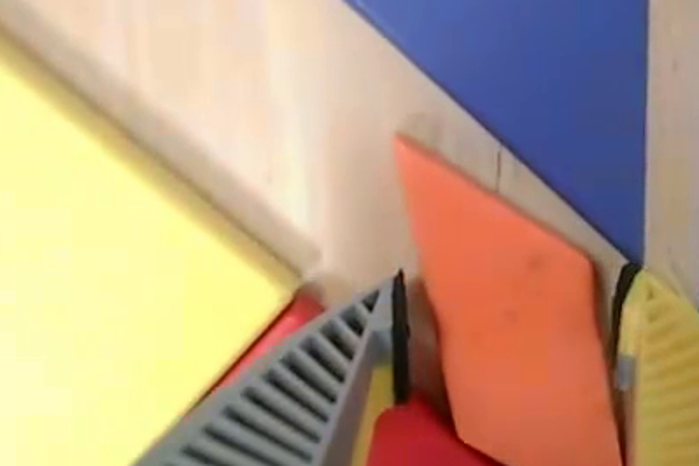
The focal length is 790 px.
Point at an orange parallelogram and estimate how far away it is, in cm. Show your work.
Pixel: (507, 268)
Endpoints: (436, 346), (606, 310)
Size in pixels = √((606 − 436)² + (346 − 310)²) = 174 px
Real size ≈ 2.8 cm
Depth = focal length × real size / size in pixels = 790 × 2.8 / 174 = 12.7 cm
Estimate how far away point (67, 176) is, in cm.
11.9
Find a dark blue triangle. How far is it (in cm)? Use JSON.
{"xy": [517, 34], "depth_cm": 11.9}
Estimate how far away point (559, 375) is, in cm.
13.2
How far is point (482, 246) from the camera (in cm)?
12.5
